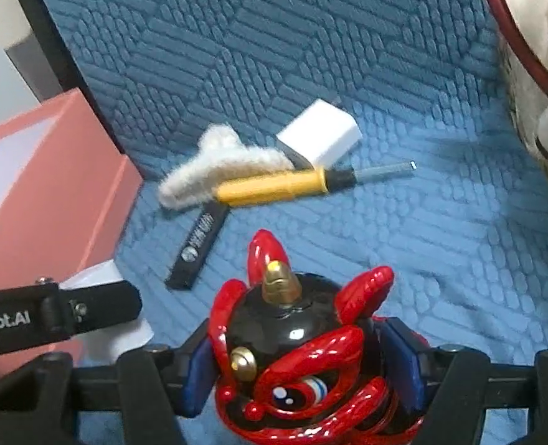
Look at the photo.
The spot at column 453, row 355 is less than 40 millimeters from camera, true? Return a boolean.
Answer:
false
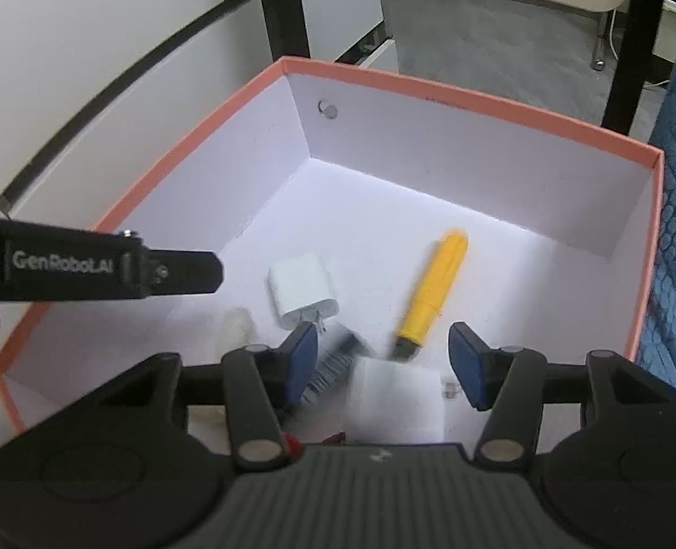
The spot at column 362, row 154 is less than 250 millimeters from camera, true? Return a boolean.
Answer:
false
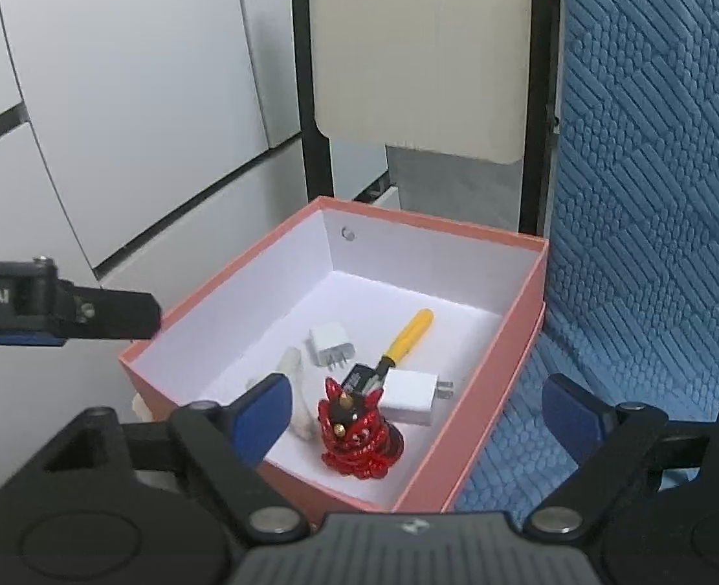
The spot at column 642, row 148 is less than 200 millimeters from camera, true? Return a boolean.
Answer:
false
